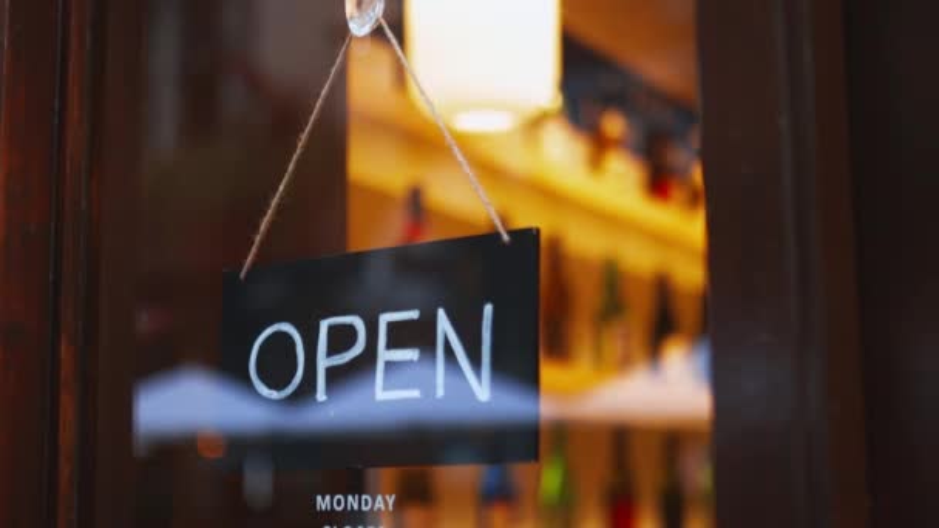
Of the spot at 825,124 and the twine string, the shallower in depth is the spot at 825,124.
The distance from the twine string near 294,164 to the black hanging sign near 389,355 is twenty-three centimetres.
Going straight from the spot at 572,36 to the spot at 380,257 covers twenty-three centimetres.
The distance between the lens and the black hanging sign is one hundred seventy-eight centimetres.
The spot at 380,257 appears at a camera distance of one hundred eighty-three centimetres.
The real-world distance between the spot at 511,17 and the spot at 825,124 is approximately thirty-eight centimetres.
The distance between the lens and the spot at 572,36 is one hundred seventy-nine centimetres.
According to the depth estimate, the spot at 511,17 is one hundred eighty-five centimetres from the camera.
